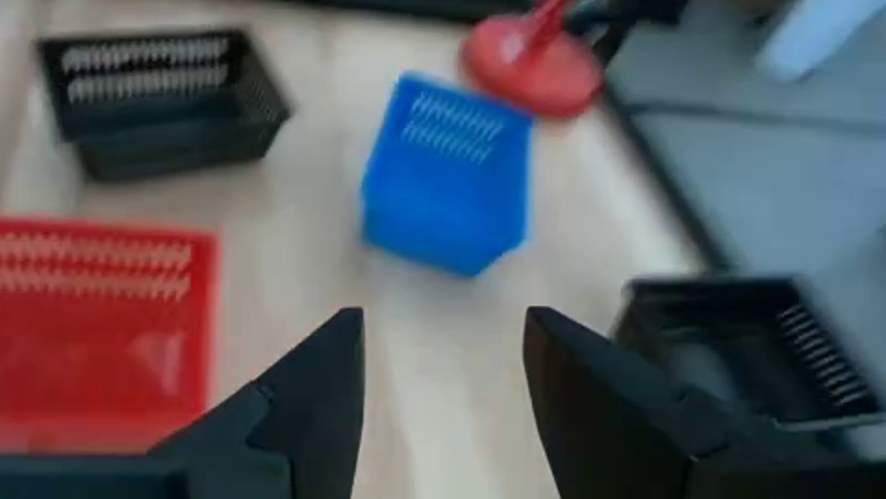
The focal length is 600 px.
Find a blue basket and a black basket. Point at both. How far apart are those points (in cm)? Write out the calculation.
Blue basket: at (447, 167), depth ≈ 51.4 cm
Black basket: at (167, 102), depth ≈ 48.0 cm
Offset across the image ≈ 23.3 cm
Depth offset = 51.4 − 48.0 = 3.4 cm
Distance = √(offset across the image² + depth offset²) = √(23.3² + 3.4²) = 23.5 cm
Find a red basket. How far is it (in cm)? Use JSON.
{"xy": [26, 345], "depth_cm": 32.6}
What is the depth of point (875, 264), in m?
2.127
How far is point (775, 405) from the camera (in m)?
0.416
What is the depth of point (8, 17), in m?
0.503
